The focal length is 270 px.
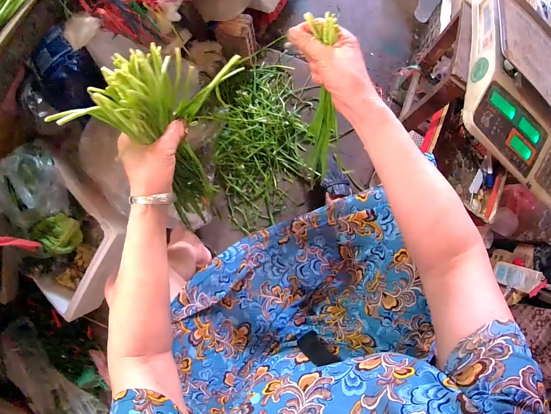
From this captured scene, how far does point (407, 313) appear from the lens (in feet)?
1.100

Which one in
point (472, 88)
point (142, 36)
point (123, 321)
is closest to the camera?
point (123, 321)

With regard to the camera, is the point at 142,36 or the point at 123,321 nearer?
the point at 123,321

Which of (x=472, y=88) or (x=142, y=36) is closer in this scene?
(x=472, y=88)

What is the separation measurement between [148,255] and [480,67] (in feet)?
1.748

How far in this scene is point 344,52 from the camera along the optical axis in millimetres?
258

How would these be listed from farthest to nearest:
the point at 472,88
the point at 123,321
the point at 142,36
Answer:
the point at 142,36
the point at 472,88
the point at 123,321

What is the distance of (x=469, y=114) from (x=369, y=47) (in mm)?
773

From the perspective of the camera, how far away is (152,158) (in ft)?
0.899

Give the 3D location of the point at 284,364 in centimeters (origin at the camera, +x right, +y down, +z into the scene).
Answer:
(1.8, 22.9, 35.3)

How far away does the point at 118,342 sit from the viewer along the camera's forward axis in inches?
10.12

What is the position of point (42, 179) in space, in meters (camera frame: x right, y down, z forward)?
(-0.602, -0.063, 0.518)

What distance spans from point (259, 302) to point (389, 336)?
237mm

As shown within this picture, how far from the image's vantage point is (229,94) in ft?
2.432

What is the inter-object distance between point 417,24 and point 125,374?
1.430 m

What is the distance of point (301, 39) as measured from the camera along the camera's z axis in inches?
10.90

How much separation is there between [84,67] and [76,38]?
357 millimetres

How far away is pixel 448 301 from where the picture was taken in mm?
235

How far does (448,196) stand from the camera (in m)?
0.253

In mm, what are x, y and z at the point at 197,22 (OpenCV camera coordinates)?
(-201, -503, 600)

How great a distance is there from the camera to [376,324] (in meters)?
0.354

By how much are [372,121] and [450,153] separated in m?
0.430
